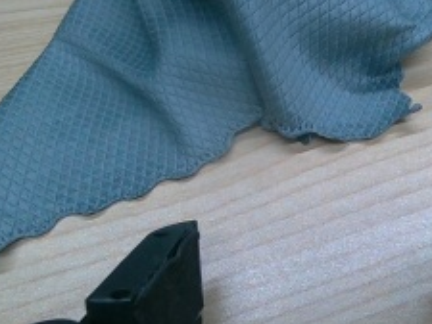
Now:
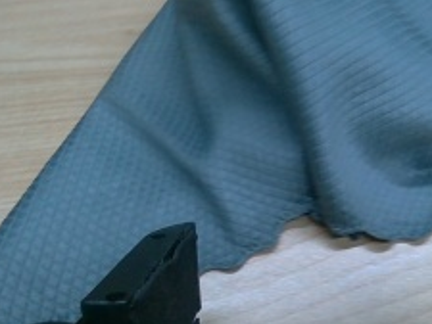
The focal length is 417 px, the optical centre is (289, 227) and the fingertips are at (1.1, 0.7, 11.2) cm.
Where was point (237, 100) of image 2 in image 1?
[180, 17]
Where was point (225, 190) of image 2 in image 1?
[174, 105]
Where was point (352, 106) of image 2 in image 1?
[289, 8]
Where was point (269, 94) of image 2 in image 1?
[210, 9]
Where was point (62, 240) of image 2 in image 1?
[20, 163]
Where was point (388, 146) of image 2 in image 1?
[334, 50]
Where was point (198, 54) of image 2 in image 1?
out of view
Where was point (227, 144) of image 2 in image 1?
[173, 59]
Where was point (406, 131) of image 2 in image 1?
[349, 30]
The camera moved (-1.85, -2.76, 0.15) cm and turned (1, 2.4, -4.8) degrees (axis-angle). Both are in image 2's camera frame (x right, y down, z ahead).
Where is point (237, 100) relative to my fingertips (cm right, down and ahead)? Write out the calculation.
Match in image 1: (180, 17)
Lens distortion: small
Without the rotation = (180, 17) rotated by (-1, -2.4, 4.8) degrees = (180, 15)
Parallax in y = 15 − 100 = -85 px
Pixels from centre = 15 − 227 = -212 px
Depth = (focal length × move down − pixels from centre × move ahead) / parallax = (417 × (-2.76) − (-212) × 0.15) / (-85) = (-1150.92 − (-31.8)) / (-85) = -1119.12 / (-85) = 13.2 cm
Right of the camera = (x − centre x) × depth / focal length = (237 − 289) × 13.2 / 417 = -1.6 cm
Down from the camera = (y − centre y) × depth / focal length = (100 − 227) × 13.2 / 417 = -4.0 cm
From the fingertips = (right, down, depth) − fingertips = (-1.6, -4.0, 13.2) − (1.1, 0.7, 11.2) = (-2.7, -4.7, 2.0) cm
If I closed now, would that point be between the fingertips? no
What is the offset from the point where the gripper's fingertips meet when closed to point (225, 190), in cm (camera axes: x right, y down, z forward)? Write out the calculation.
Match in image 1: (174, 105)
Lens distortion: small
Without the rotation = (174, 105) rotated by (-1, -2.4, 4.8) degrees = (166, 101)
Parallax in y = 101 − 190 = -89 px
Pixels from centre = 101 − 227 = -126 px
Depth = (focal length × move down − pixels from centre × move ahead) / parallax = (417 × (-2.76) − (-126) × 0.15) / (-89) = (-1150.92 − (-18.9)) / (-89) = -1132.02 / (-89) = 12.7 cm
Right of the camera = (x − centre x) × depth / focal length = (225 − 289) × 12.7 / 417 = -1.9 cm
Down from the camera = (y − centre y) × depth / focal length = (190 − 227) × 12.7 / 417 = -1.1 cm
From the fingertips = (right, down, depth) − fingertips = (-1.9, -1.1, 12.7) − (1.1, 0.7, 11.2) = (-3.0, -1.8, 1.5) cm
If I closed now, would that point be between the fingertips? no
